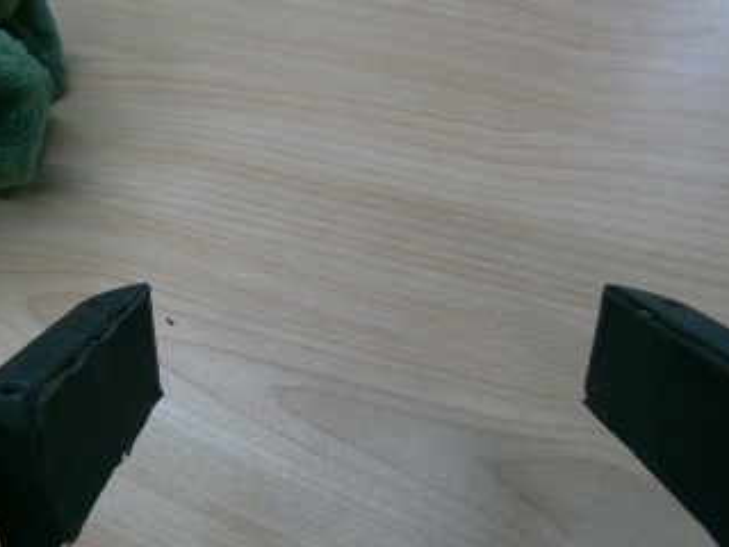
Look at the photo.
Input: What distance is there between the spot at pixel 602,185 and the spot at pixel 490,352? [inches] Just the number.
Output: 3.1
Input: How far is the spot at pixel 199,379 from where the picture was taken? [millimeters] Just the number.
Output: 137
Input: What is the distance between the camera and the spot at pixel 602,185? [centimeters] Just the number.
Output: 17.7
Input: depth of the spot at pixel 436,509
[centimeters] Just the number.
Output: 11.9
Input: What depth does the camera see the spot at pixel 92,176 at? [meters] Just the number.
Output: 0.183
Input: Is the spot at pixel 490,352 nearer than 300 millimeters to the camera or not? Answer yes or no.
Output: Yes.
